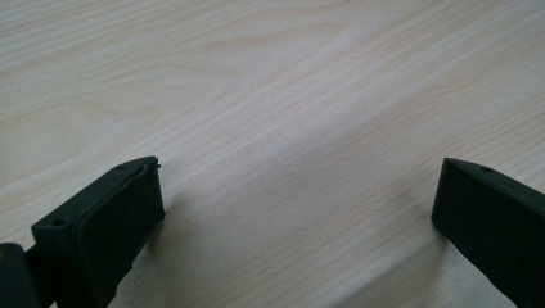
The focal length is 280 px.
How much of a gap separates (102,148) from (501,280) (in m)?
0.133

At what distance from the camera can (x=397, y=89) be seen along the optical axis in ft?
0.395

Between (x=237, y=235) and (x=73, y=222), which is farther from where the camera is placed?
(x=237, y=235)

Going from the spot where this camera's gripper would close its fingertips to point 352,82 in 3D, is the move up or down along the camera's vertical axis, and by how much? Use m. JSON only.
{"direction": "up", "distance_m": 0.039}

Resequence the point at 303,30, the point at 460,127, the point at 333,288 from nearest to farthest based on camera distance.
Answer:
the point at 333,288, the point at 460,127, the point at 303,30

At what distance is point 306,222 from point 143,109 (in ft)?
0.266

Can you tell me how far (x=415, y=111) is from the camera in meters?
0.116

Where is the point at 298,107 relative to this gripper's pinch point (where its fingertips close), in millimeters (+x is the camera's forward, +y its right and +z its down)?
(3, 1, -27)

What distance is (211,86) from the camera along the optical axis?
0.400 feet

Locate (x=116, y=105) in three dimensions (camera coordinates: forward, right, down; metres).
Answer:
(0.118, -0.066, -0.021)

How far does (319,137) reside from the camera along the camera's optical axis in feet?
0.362

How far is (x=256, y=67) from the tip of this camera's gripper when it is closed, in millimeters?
51

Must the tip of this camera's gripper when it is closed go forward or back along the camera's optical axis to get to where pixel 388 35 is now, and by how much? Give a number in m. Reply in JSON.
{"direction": "forward", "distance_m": 0.021}

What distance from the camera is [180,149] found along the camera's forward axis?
0.109 metres

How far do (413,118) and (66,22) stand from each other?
0.173 meters

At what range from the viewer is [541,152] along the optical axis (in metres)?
0.107

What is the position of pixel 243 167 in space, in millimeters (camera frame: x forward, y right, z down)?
(105, -11, 5)

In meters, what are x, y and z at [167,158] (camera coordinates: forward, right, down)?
(0.107, -0.040, 0.002)

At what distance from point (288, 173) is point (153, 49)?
0.089 m

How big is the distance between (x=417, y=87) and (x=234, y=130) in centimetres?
8.1

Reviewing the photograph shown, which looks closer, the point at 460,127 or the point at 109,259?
the point at 109,259

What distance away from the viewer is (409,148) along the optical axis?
0.355ft

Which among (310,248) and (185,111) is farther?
(185,111)

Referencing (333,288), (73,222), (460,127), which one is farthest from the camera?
(460,127)

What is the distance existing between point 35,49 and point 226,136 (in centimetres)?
10.8

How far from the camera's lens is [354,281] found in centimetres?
8.7

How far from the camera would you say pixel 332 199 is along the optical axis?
9.9 cm
